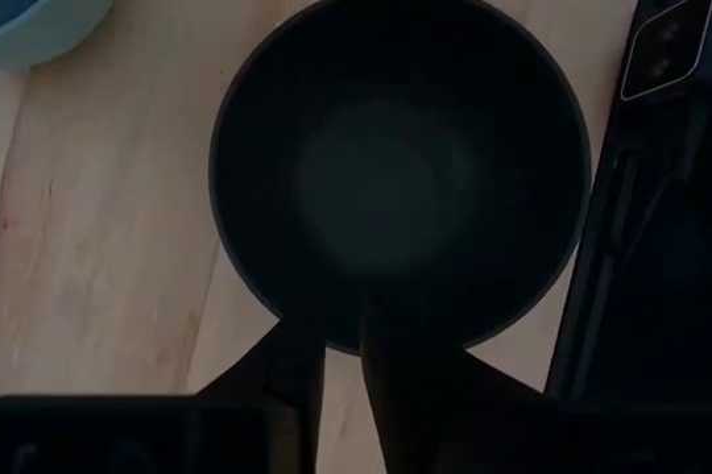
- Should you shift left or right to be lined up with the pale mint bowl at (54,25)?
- Left
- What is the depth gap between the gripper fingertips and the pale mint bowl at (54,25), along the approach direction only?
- 12 centimetres
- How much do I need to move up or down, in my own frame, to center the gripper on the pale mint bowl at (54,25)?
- Up 8 centimetres
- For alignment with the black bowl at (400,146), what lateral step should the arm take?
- Right 4 centimetres
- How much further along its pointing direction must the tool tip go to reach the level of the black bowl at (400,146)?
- 14 centimetres
